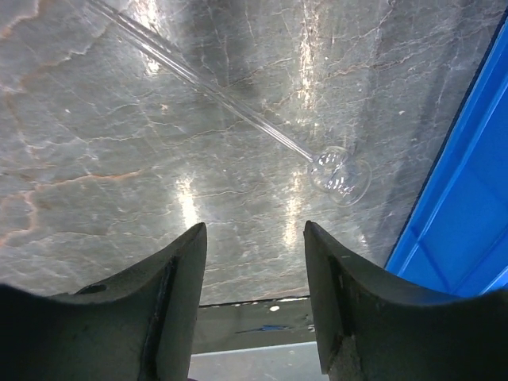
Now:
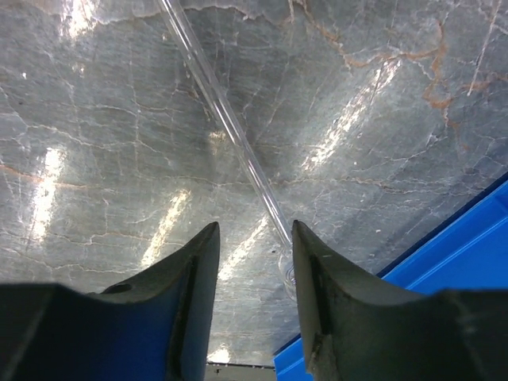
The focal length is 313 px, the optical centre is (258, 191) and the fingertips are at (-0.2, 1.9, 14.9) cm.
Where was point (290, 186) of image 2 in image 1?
[282, 106]
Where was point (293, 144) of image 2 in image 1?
[258, 69]
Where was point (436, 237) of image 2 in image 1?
[474, 91]
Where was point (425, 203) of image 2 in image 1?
[435, 62]
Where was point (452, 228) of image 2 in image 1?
[487, 74]
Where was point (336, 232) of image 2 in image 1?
[356, 130]
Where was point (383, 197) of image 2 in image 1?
[381, 76]
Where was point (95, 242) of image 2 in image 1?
[172, 210]
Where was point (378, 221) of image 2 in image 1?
[393, 102]
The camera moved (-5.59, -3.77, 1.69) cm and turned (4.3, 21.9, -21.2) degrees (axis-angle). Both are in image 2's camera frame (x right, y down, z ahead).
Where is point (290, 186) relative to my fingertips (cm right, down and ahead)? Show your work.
Same point in image 1: (282, 106)
Lens distortion: small
With the camera's turn undone = (282, 106) rotated by (-4.3, -21.9, 21.2) degrees = (189, 121)
Shift in x = 189 - 290 = -101 px
Pixels from centre = 189 - 258 = -69 px
Depth = (focal length × move right - pixels from centre × move ahead) / shift = (313 × (-5.59) - (-69) × 1.69) / (-101) = (-1749.67 - (-116.61)) / (-101) = -1633.06 / (-101) = 16.2 cm
Right of the camera = (x - centre x) × depth / focal length = (290 - 258) × 16.2 / 313 = 1.7 cm
Down from the camera = (y - centre y) × depth / focal length = (186 - 191) × 16.2 / 313 = -0.3 cm
From the fingertips = (right, down, depth) - fingertips = (1.7, -0.3, 16.2) - (-0.2, 1.9, 14.9) = (1.9, -2.2, 1.3) cm
Between the fingers? no
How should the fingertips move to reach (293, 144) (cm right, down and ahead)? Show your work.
Same point in image 1: (258, 69)
Lens distortion: small
With the camera's turn undone = (258, 69) rotated by (-4.3, -21.9, 21.2) degrees = (180, 76)
Shift in x = 180 - 293 = -113 px
Pixels from centre = 180 - 258 = -78 px
Depth = (focal length × move right - pixels from centre × move ahead) / shift = (313 × (-5.59) - (-78) × 1.69) / (-113) = (-1749.67 - (-131.82)) / (-113) = -1617.85 / (-113) = 14.3 cm
Right of the camera = (x - centre x) × depth / focal length = (293 - 258) × 14.3 / 313 = 1.6 cm
Down from the camera = (y - centre y) × depth / focal length = (144 - 191) × 14.3 / 313 = -2.1 cm
From the fingertips = (right, down, depth) - fingertips = (1.6, -2.1, 14.3) - (-0.2, 1.9, 14.9) = (1.8, -4.0, -0.6) cm
Between the fingers? no
